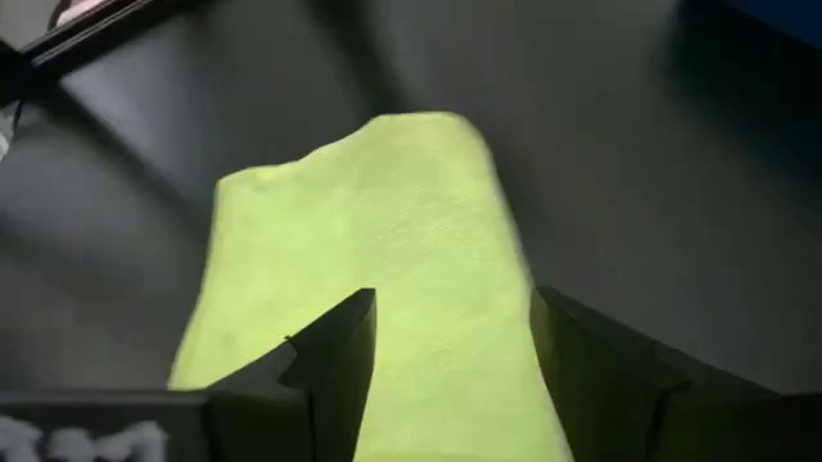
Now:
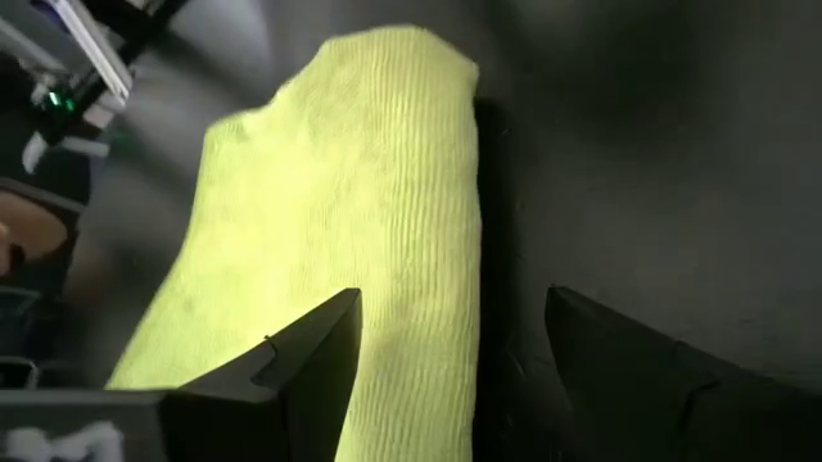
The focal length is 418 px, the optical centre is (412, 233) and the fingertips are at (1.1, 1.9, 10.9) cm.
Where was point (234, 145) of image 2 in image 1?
[257, 194]
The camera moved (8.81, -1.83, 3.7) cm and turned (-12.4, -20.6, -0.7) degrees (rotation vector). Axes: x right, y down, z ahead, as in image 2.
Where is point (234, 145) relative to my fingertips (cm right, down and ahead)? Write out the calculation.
Same point in image 1: (257, 194)
Lens distortion: small
Corrected for the turn = (257, 194) rotated by (12.4, 20.6, 0.7) degrees = (412, 103)
Shift in x = 412 - 234 = 178 px
Pixels from centre = 412 - 412 = 0 px
Depth = (focal length × move right - pixels from centre × move ahead) / shift = (418 × 8.81 - 0 × 3.7) / 178 = (3682.58 - 0) / 178 = 3682.58 / 178 = 20.7 cm
Right of the camera = (x - centre x) × depth / focal length = (234 - 412) × 20.7 / 418 = -8.8 cm
Down from the camera = (y - centre y) × depth / focal length = (145 - 233) × 20.7 / 418 = -4.4 cm
From the fingertips = (right, down, depth) - fingertips = (-8.8, -4.4, 20.7) - (1.1, 1.9, 10.9) = (-9.9, -6.3, 9.8) cm
Between the fingers? no
